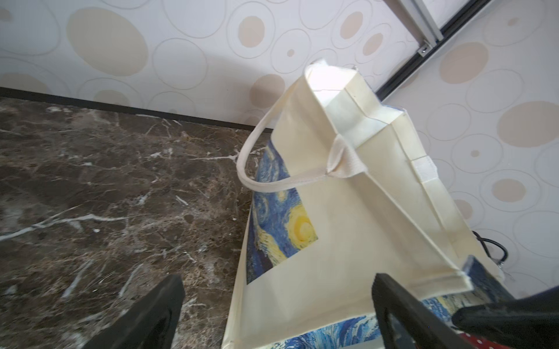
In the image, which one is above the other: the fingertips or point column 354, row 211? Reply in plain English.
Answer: Point column 354, row 211 appears above the fingertips in the image.
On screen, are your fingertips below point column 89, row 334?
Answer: No.
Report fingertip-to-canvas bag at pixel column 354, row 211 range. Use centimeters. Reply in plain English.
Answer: Around 10.2 cm, I'd say.
